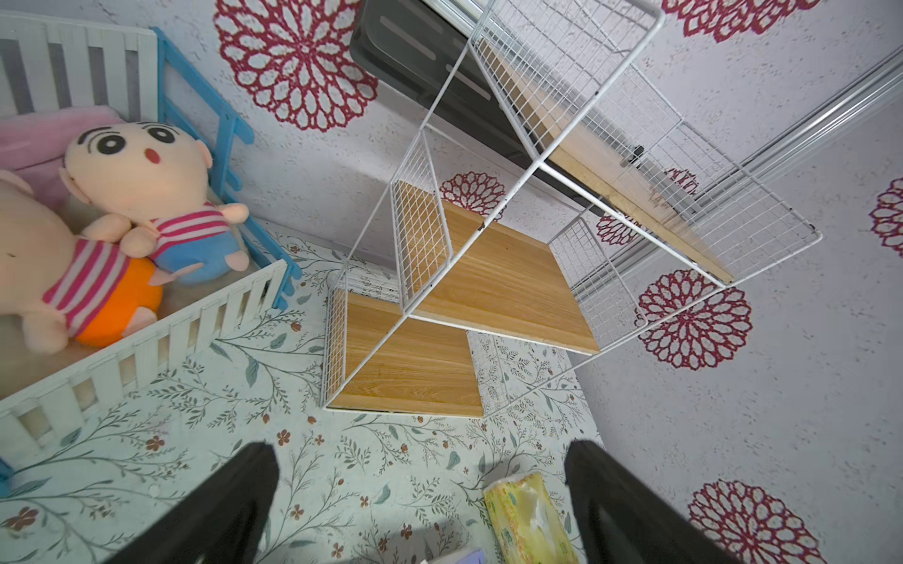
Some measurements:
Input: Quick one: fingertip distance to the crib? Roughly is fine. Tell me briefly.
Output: Around 34 centimeters to the crib.
